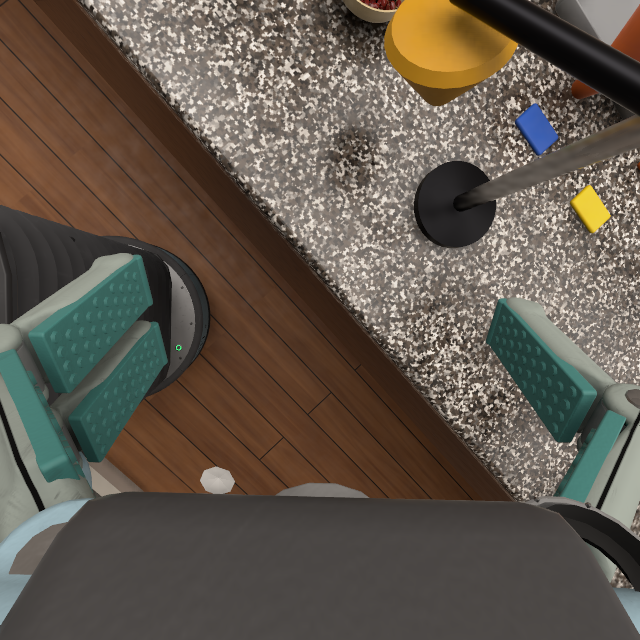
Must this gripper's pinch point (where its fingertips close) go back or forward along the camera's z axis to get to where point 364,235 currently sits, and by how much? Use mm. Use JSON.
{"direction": "forward", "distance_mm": 351}

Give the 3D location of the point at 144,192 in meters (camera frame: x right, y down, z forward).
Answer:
(-0.621, -0.451, 1.300)

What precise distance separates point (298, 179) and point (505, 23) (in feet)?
0.85

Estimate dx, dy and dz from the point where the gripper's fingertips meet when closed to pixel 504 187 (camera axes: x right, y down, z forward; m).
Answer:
(0.190, -0.136, 0.248)

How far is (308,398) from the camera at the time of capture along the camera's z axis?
1468 mm

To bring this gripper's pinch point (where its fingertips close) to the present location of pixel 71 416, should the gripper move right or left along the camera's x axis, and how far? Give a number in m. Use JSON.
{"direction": "left", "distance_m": 0.065}

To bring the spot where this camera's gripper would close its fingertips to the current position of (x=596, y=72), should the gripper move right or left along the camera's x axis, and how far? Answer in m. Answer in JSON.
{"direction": "right", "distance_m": 0.180}

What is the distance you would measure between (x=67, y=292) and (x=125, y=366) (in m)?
0.03

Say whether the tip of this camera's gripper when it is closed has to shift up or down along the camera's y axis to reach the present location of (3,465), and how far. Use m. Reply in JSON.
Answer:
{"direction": "down", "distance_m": 0.024}

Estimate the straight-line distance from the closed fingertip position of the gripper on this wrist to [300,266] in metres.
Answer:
0.60

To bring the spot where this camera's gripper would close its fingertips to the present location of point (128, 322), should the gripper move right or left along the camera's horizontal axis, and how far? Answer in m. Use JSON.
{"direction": "left", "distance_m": 0.061}

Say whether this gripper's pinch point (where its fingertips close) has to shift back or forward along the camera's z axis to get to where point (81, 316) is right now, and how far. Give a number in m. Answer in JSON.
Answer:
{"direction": "back", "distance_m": 0.041}

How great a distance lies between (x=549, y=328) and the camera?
10.9cm

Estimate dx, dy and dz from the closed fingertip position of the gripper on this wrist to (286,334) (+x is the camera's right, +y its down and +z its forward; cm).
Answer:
(-13.2, 5.8, 129.7)

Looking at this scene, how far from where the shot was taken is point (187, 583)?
0.02m

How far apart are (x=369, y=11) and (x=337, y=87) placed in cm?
8.1

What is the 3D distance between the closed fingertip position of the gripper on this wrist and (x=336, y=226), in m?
0.36

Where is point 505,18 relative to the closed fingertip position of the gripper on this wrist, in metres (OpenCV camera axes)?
(0.131, -0.213, 0.128)

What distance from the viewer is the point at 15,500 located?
0.05 m

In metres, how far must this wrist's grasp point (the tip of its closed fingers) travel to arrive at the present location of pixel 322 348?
1.33
